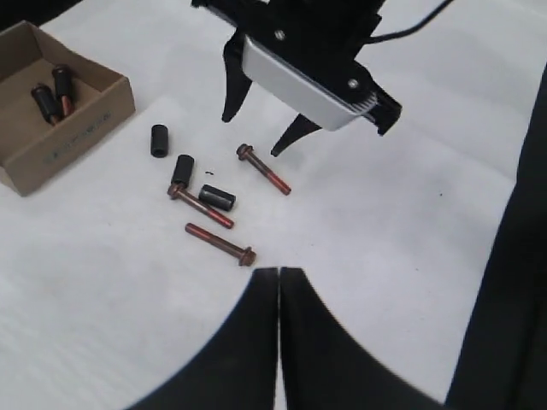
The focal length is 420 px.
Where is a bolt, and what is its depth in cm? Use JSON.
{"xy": [263, 167], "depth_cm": 44.6}
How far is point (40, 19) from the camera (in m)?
0.562
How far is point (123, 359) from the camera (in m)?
0.334
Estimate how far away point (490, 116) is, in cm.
54.4
